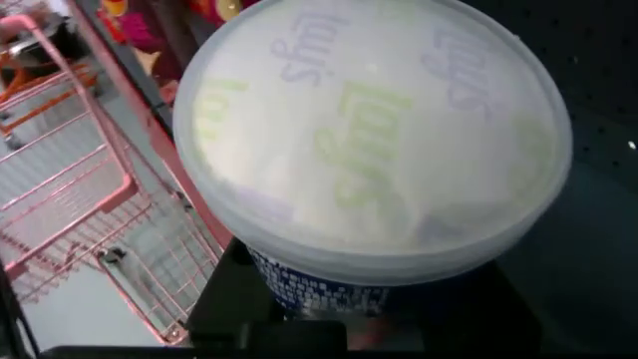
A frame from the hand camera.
**Question:** the camera and the spot at <566, 224> less than 200 millimetres apart? (Y/N)
**Answer:** N

**Question:** How far is the spot at <558, 342> from me, looking through this camera in mm? Digits only.
**Answer:** 227

**Question:** At what distance from the camera does the spot at <70, 291> appear in mm? Digits only.
**Answer:** 1245

**Question:** Please estimate how far the spot at <155, 90> lies from the spot at <70, 291>. Give it in mm. Digits only.
**Answer:** 1213

**Question:** Assess if the spot at <108, 294> is at a larger distance from the camera than the spot at <155, 90>. (Y/N)
**Answer:** Y

